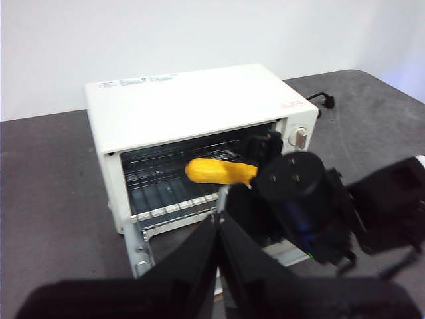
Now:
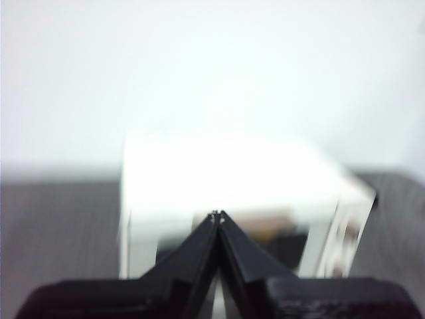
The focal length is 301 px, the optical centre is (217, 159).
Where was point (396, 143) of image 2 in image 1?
[353, 43]
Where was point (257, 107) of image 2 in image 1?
[215, 21]
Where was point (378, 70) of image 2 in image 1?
out of view
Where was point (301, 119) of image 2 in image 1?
[261, 29]
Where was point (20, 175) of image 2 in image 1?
out of view
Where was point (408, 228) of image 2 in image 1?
[358, 124]
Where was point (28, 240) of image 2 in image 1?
[18, 183]
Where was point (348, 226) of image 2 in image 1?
[297, 133]
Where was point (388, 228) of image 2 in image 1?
[341, 126]
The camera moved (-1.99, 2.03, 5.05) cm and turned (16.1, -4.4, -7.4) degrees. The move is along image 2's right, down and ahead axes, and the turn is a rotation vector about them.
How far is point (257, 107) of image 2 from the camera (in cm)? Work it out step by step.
Same point in image 1: (215, 21)
Lens distortion: small
With the camera's turn undone = (215, 21) rotated by (-16.1, 4.4, 7.4) degrees = (249, 116)
Disparity in y = 116 - 107 = 9 px, too small to triangulate
Depth by eye: about 85.4 cm
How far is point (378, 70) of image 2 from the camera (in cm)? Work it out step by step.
Same point in image 1: out of view, so can't triangulate
Depth by eye: about 89.9 cm
